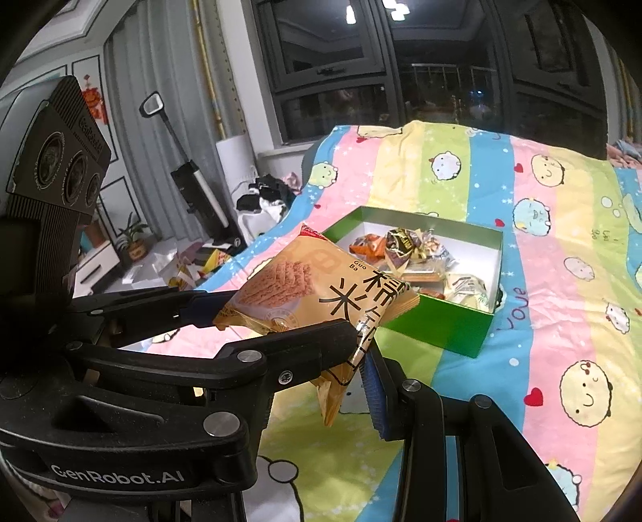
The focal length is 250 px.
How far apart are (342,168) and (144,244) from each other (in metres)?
2.06

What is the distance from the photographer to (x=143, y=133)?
4.310 ft

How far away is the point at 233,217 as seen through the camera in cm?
143.5

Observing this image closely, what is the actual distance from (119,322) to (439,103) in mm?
1362

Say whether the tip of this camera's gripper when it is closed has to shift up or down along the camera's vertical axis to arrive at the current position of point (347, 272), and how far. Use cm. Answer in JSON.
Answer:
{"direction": "up", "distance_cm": 3.7}

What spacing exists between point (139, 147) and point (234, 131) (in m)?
1.05

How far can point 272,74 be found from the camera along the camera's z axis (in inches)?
40.50

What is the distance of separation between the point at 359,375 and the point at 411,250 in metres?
0.18

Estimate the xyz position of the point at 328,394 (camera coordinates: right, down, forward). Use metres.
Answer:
(0.004, 0.050, 0.095)

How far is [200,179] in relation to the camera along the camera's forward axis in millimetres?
1167

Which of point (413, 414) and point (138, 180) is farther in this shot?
point (138, 180)

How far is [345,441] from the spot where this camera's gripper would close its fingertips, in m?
0.14

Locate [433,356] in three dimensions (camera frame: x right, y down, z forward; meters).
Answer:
(0.130, 0.093, 0.251)

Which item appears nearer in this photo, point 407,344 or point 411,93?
point 407,344

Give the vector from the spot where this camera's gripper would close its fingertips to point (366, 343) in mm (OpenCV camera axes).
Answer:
(18, -8, -32)

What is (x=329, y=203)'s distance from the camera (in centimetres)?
61.3

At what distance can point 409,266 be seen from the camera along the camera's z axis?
1.042 feet

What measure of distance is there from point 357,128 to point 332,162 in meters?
0.16

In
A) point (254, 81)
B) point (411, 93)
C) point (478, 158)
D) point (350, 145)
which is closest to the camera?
point (478, 158)

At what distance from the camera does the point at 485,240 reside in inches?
12.99

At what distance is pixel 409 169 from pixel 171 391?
24.39 inches

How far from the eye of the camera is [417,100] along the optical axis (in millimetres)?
923

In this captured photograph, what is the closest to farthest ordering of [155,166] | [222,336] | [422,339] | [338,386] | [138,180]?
[338,386] → [422,339] → [222,336] → [155,166] → [138,180]

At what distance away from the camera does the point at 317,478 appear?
0.533 ft

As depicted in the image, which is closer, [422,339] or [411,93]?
[422,339]

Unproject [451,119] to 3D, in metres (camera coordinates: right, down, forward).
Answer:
(0.659, -0.771, 0.921)

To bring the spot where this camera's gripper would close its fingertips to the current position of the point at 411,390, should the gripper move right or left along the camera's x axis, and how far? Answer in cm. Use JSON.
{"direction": "right", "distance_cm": 3.0}
